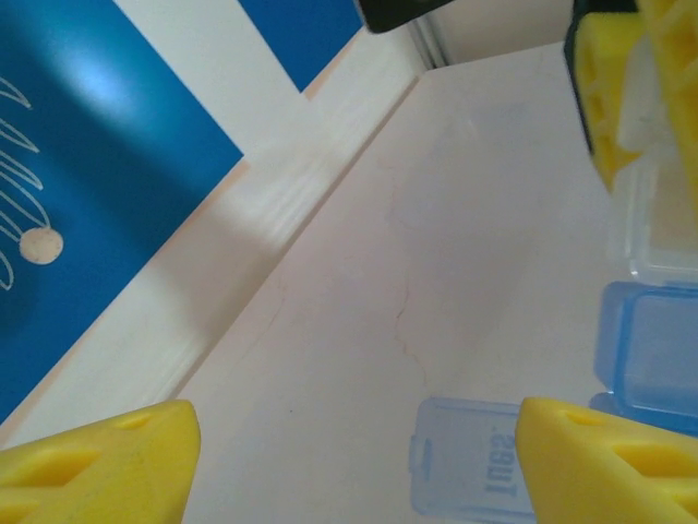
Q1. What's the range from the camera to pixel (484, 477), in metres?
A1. About 0.278 m

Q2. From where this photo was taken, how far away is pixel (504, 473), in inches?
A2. About 10.8 in

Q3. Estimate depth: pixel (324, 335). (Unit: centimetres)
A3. About 44.4 cm

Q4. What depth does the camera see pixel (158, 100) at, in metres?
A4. About 0.472 m

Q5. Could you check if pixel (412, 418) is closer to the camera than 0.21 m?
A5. No

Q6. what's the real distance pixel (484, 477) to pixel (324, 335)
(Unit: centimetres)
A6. About 21.2 cm

